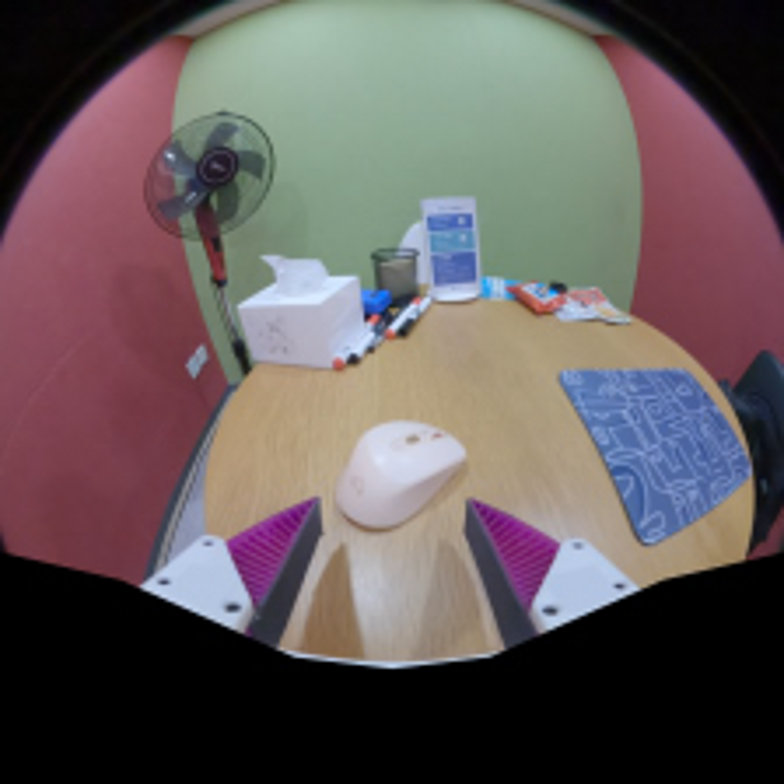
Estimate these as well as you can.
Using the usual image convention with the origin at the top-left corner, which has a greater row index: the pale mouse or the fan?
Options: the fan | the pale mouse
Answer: the pale mouse
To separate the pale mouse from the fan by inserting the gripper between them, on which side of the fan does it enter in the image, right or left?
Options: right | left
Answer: right
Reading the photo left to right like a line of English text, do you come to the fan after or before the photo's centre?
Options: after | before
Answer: before
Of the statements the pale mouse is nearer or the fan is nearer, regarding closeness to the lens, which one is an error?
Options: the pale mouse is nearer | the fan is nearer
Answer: the fan is nearer
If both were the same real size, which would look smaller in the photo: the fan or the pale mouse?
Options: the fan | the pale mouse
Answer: the fan
